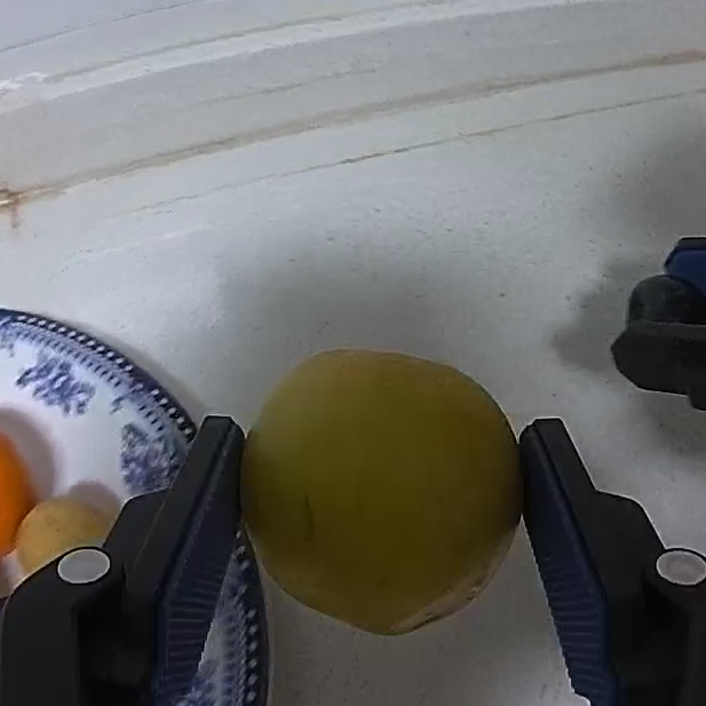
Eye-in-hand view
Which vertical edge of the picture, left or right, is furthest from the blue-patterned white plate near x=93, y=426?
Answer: right
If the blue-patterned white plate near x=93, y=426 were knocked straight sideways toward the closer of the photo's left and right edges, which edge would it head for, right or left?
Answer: left
